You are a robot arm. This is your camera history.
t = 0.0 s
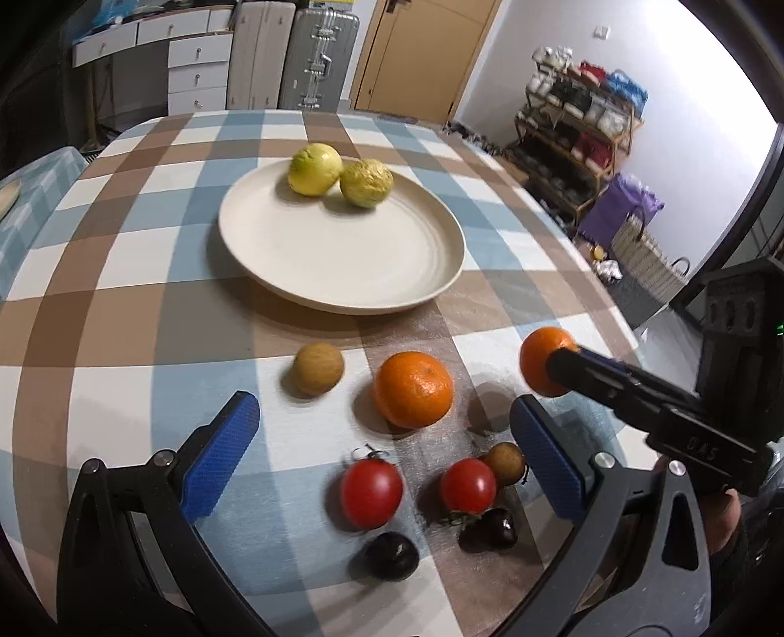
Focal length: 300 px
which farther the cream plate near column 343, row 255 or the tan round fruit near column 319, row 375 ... The cream plate
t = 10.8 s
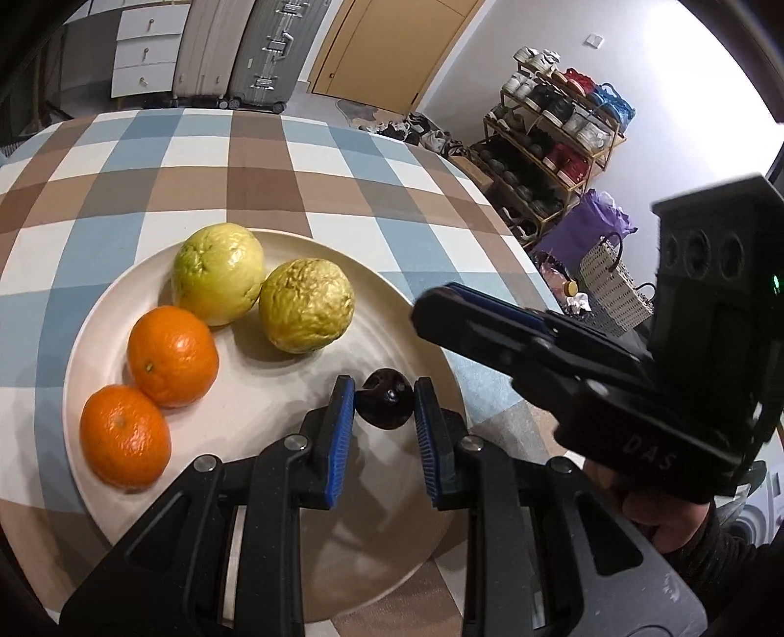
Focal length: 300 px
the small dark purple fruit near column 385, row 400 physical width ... 2.6 centimeters
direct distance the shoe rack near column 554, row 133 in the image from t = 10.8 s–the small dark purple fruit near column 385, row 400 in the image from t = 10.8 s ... 191.6 centimeters
